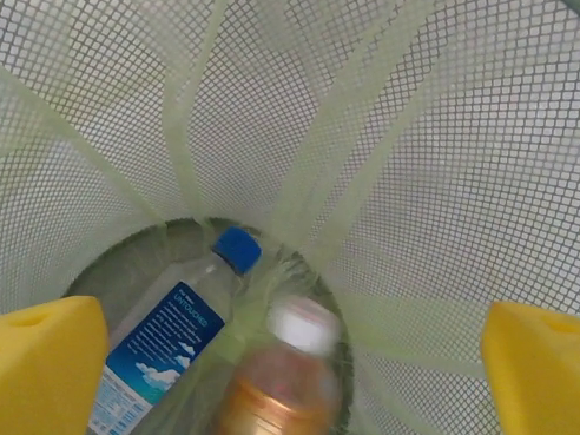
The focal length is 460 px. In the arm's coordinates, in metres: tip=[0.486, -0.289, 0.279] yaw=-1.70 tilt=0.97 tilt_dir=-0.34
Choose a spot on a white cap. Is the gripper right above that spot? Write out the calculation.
White cap: at (303, 323)
Where the gripper would land: (192, 364)
Error right in the picture ≈ 0.081 m
Error up in the picture ≈ 0.032 m
Picture right, in the arm's axes = (cos(yaw), sin(yaw)) = (cos(-1.70), sin(-1.70)) = (-0.129, -0.992)
Picture up, in the arm's axes = (-sin(yaw), cos(yaw)) = (0.992, -0.129)
Move = error right × picture right + error up × picture up = 0.081 × (-0.129, -0.992) + 0.032 × (0.992, -0.129) = (0.021, -0.084) m
Goal = tip + move = (0.486, -0.289) + (0.021, -0.084) = (0.507, -0.373) m
Distance to move = √(0.021² + (-0.084)²) = 0.087 m
Lined up (within 0.02 m)? 0.087 ≥ 0.02, so no
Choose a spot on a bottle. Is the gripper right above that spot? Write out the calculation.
Bottle: at (171, 323)
Where the gripper would land: (192, 364)
Error right in the picture ≈ -0.015 m
Error up in the picture ≈ 0.022 m
Picture right, in the arm's axes = (cos(yaw), sin(yaw)) = (cos(-1.70), sin(-1.70)) = (-0.129, -0.992)
Picture up, in the arm's axes = (-sin(yaw), cos(yaw)) = (0.992, -0.129)
Move = error right × picture right + error up × picture up = -0.015 × (-0.129, -0.992) + 0.022 × (0.992, -0.129) = (0.024, 0.012) m
Goal = tip + move = (0.486, -0.289) + (0.024, 0.012) = (0.510, -0.277) m
Distance to move = √(0.024² + 0.012²) = 0.027 m
Lined up (within 0.02 m)? 0.027 ≥ 0.02, so no
